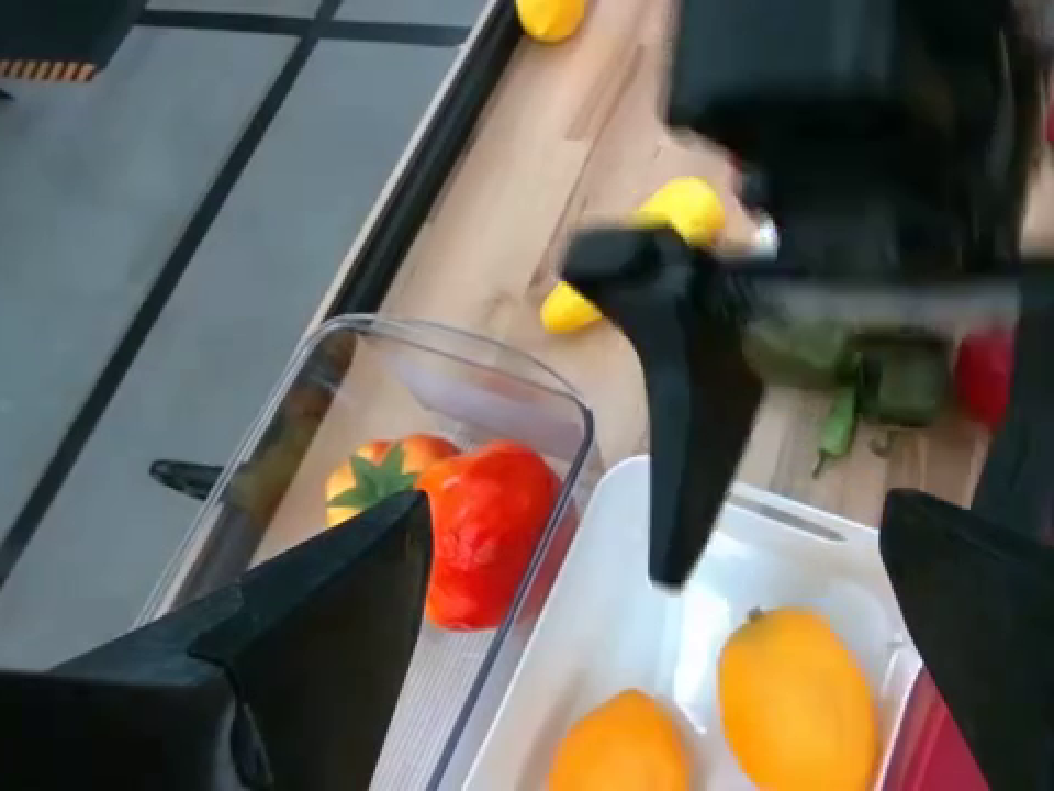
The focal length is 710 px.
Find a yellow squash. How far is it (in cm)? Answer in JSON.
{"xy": [791, 684], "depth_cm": 27.5}
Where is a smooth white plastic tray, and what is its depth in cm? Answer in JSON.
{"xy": [624, 636], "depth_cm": 34.2}
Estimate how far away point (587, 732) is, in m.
0.291
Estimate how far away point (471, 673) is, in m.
0.356
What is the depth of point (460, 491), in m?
0.286
